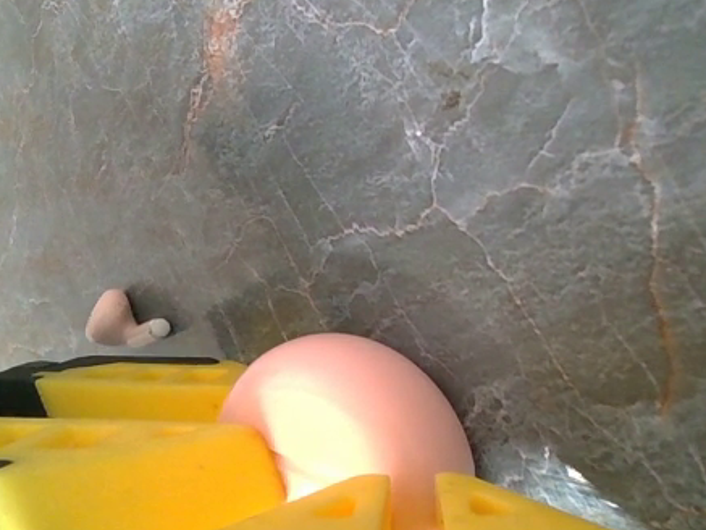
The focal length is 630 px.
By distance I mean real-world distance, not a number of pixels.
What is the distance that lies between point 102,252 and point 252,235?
0.273 feet

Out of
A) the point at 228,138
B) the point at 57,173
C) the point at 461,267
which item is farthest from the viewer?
the point at 57,173

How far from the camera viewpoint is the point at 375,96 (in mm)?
100

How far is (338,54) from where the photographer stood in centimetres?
10.3

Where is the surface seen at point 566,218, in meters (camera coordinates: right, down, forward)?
(0.028, -0.006, 0.081)

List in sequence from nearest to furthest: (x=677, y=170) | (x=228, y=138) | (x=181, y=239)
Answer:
(x=677, y=170) < (x=228, y=138) < (x=181, y=239)

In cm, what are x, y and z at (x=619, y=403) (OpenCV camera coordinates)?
(3.6, 1.9, 8.3)

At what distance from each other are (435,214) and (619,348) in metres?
0.03

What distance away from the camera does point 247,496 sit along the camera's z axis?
102mm

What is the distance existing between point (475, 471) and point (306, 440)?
30 mm

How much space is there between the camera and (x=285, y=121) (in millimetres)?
118

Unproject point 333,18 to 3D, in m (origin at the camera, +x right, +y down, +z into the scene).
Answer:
(-0.003, -0.040, 0.102)

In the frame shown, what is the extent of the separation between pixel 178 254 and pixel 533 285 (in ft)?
0.34

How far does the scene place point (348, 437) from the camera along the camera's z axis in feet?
0.32

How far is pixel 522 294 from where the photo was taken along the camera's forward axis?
90 millimetres

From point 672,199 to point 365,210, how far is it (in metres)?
0.05

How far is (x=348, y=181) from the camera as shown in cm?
11.0

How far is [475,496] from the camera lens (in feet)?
0.26

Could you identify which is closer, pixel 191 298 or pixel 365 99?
pixel 365 99

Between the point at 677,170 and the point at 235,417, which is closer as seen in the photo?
the point at 677,170

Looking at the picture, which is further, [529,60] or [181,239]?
[181,239]

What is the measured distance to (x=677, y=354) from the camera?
75mm
